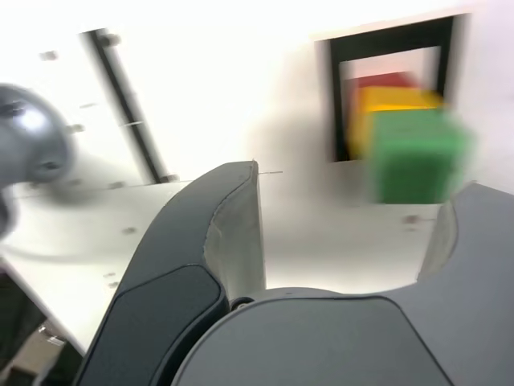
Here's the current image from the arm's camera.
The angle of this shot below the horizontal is 55 deg.
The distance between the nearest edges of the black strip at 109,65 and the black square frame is 6.8 inches.
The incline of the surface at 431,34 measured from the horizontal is 0 deg.
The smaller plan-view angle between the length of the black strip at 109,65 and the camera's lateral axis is 77 deg.
